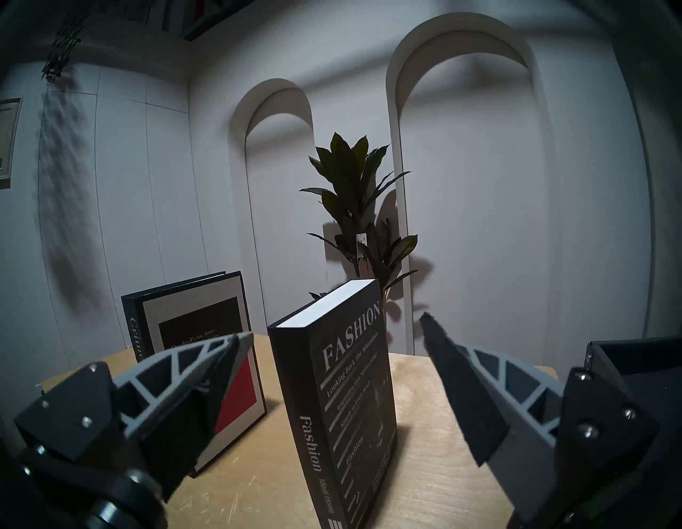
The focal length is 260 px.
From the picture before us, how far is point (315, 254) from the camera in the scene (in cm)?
193.1

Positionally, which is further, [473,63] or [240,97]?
[240,97]

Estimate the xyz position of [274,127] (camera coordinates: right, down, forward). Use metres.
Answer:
(-0.488, -1.076, 1.932)

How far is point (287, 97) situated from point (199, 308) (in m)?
2.006

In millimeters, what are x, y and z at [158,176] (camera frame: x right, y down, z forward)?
(-1378, -689, 1837)

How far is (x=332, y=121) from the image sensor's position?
1.516m

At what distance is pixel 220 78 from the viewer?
1.851m

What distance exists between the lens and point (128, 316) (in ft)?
0.924

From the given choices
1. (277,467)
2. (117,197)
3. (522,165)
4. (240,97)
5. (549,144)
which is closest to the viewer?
(277,467)

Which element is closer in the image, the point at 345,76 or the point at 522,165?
the point at 522,165

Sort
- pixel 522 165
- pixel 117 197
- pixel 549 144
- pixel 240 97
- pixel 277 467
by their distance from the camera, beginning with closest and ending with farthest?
pixel 277 467 < pixel 549 144 < pixel 522 165 < pixel 117 197 < pixel 240 97

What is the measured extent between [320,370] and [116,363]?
85.0 centimetres

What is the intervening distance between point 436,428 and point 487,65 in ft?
5.796

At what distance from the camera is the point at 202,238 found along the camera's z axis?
7.224 ft

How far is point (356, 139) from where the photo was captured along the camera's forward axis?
146.9 centimetres

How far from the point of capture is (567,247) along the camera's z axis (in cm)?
107.4

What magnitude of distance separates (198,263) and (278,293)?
0.749 meters

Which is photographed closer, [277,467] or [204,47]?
[277,467]

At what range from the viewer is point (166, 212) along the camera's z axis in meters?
1.902

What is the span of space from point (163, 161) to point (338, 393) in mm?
2337

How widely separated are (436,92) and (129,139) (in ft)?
6.886

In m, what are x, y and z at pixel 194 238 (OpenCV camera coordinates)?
(-1.218, -0.229, 2.132)

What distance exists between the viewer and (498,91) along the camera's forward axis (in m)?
1.239
